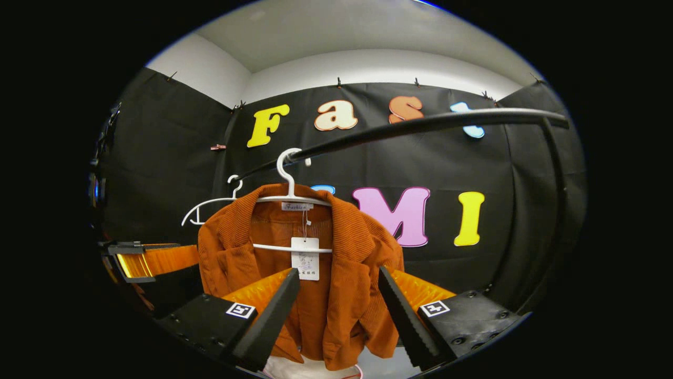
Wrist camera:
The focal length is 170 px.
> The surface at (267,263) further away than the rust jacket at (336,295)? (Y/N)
Y
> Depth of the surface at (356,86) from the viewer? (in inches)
35.4
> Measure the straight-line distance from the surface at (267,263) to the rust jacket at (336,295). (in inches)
5.8
